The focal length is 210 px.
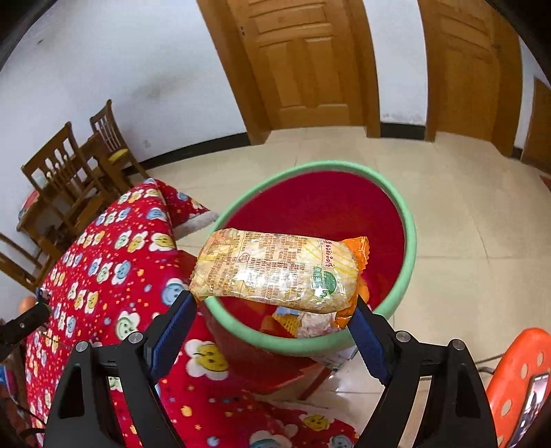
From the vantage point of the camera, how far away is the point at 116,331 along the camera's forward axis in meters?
0.17

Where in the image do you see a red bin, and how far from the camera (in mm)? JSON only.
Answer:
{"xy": [410, 241], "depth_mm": 170}

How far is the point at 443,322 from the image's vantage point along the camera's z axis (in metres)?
0.50

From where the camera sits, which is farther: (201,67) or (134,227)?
(201,67)

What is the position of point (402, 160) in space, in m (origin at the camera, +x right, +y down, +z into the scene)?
(0.800, -0.459, 1.053)

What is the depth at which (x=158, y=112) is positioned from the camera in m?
1.46

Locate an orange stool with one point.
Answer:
(517, 372)

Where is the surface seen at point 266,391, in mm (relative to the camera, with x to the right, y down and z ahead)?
(-4, 166, 184)

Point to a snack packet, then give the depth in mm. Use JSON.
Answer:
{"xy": [276, 272], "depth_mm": 100}

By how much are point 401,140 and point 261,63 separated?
1163mm

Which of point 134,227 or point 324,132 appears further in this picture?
point 324,132

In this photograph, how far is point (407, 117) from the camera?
1.06m

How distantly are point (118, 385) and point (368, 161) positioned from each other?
4.485 ft

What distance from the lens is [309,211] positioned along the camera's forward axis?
1.110ft

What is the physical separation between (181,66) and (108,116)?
0.70 m

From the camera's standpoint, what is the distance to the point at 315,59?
3.566 ft

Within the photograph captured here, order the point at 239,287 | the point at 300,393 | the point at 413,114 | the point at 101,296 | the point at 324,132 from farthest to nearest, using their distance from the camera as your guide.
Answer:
the point at 324,132, the point at 413,114, the point at 300,393, the point at 101,296, the point at 239,287

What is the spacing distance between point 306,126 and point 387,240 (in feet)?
5.24

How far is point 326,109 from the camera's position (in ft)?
4.55

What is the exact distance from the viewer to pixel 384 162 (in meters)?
1.08
